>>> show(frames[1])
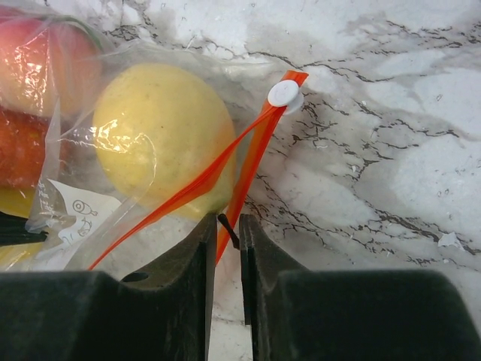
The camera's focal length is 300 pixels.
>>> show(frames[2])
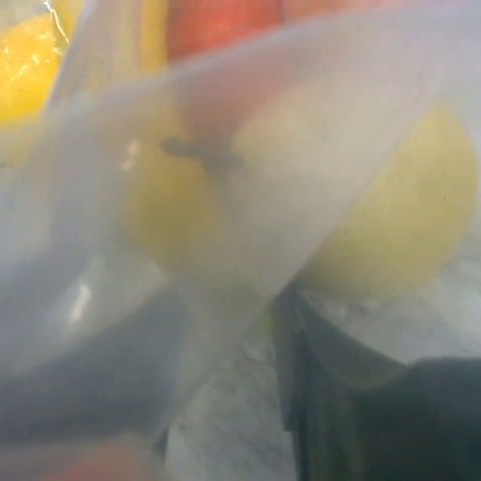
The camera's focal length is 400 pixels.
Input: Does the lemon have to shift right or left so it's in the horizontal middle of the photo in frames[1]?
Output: Right.
